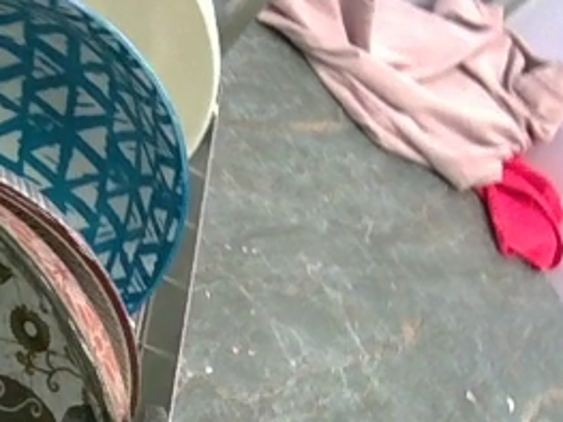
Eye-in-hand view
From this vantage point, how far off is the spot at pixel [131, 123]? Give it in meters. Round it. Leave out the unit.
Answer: 0.25
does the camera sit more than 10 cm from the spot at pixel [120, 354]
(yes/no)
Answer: Yes
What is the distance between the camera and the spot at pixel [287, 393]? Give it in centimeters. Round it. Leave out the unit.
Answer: 41
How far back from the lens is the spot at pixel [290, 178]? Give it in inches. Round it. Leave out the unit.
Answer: 22
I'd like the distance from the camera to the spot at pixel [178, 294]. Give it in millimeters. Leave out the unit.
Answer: 403
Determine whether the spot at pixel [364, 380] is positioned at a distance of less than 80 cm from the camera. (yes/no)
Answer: Yes
